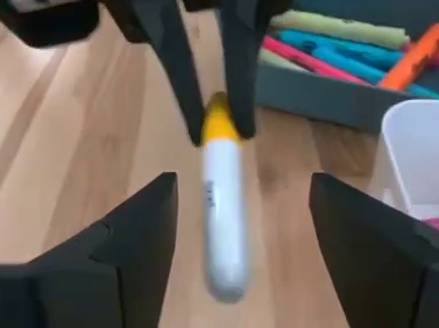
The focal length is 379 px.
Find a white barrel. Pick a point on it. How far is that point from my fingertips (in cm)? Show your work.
Where the fingertips would meet: at (246, 184), depth: about 10.9 cm
White barrel: at (221, 223), depth: about 9.6 cm
Forward = object depth - fingertip depth = 9.6 - 10.9 = -1.3 cm
Right of the fingertips: about -0.7 cm
Down from the fingertips: about 0.8 cm
Straight-line distance = sqrt(forward^2 + right^2 + down^2) = sqrt((-1.3)^2 + (-0.7)^2 + 0.8^2) = 1.7 cm
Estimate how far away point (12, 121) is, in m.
0.306
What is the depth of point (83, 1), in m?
0.180
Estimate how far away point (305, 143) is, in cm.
27.3
